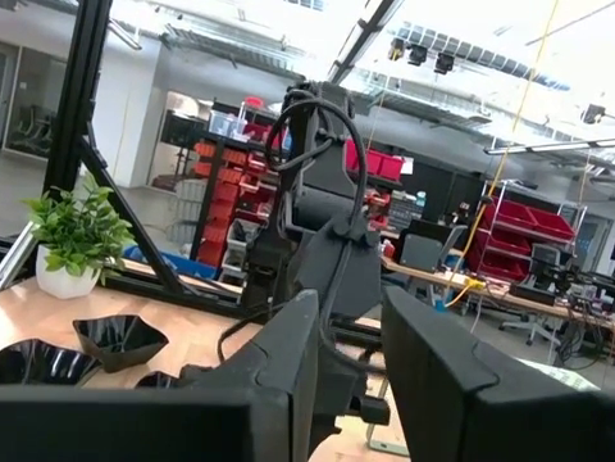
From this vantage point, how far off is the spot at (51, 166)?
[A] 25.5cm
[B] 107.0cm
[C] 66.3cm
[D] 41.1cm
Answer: [C]
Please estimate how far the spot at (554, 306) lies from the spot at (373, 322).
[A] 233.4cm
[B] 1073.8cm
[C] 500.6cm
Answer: [A]
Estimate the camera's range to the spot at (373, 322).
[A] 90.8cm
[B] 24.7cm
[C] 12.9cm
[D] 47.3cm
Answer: [A]
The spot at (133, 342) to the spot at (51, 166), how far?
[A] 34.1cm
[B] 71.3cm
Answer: [A]
